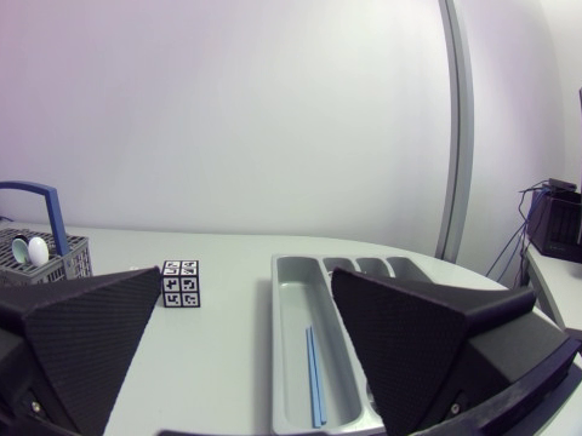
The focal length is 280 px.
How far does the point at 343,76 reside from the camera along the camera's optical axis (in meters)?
0.74

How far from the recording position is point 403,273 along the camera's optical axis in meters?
0.52

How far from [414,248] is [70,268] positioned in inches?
38.99

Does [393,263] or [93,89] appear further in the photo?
[93,89]

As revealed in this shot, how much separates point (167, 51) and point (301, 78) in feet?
1.32

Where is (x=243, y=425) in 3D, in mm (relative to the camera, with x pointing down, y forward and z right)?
(204, 211, -37)

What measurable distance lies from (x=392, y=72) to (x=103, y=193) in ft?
3.28

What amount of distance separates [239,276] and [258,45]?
630 millimetres

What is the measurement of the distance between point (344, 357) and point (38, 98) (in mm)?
1113

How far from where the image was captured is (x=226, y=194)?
2.554 feet

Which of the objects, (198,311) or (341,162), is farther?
(341,162)

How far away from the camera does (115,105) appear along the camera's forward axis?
64.8 cm

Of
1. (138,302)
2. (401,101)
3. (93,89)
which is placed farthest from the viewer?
(401,101)

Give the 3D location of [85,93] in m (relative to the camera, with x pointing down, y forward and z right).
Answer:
(-0.388, 0.615, -0.626)

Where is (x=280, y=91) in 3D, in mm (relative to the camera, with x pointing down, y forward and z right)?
(-359, 726, -21)

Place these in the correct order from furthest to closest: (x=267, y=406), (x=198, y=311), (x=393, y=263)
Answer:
1. (x=393, y=263)
2. (x=198, y=311)
3. (x=267, y=406)

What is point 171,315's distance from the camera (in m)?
0.38

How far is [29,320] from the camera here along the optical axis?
0.03m

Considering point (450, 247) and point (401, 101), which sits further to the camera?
point (401, 101)

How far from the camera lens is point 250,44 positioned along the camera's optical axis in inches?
26.48

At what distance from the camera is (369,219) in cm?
87.4

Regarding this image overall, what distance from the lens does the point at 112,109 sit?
0.65 meters

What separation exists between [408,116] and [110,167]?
0.96 metres
